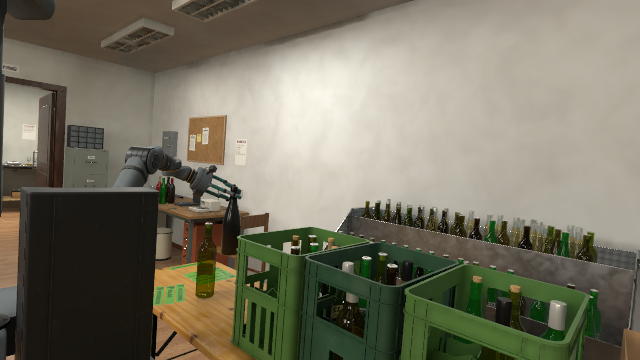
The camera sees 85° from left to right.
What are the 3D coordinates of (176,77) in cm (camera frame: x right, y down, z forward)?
(-209.3, -149.5, 511.4)

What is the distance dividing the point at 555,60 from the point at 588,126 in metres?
0.416

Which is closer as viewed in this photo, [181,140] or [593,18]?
[593,18]

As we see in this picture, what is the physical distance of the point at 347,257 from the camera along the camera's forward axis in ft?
3.426

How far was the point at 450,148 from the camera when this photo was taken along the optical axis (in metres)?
2.373

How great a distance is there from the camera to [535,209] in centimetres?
203.1

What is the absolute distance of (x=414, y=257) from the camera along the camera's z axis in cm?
107.5

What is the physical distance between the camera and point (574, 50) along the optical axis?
1919 mm

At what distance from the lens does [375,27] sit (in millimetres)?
2796

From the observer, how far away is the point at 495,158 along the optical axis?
2.181 m

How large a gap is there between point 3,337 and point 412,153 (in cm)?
234.6

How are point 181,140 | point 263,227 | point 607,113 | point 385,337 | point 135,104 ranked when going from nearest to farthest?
point 385,337 → point 607,113 → point 263,227 → point 181,140 → point 135,104

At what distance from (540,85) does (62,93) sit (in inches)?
217.02

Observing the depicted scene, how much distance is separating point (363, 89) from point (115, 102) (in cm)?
417.1

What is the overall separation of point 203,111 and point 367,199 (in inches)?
110.13

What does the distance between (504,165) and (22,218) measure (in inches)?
88.79

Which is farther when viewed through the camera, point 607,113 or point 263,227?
point 263,227

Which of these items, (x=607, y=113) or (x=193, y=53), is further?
(x=193, y=53)

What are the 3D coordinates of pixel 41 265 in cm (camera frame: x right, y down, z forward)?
(-50.8, 15.6, 64.0)

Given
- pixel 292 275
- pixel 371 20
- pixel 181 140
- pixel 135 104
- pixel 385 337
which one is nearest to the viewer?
pixel 385 337

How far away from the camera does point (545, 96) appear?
2.007 m

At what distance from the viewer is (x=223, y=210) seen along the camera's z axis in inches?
152.63

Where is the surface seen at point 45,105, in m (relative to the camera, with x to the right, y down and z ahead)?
(-4.073, -1.105, 5.203)
